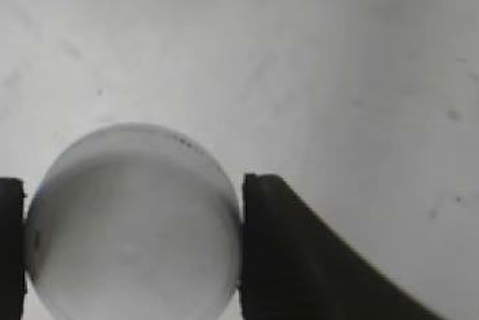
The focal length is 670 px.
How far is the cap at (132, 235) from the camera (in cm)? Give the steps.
True span ~ 3.6 cm
Edge pixels: (26, 235), (240, 235)
Apparent span = 240 - 26 = 214 px
Distance = focal length * true span / apparent span = 670 * 3.6 / 214 = 11.3 cm
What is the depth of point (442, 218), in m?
0.24
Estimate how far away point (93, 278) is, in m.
0.11
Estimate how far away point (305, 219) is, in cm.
9.9
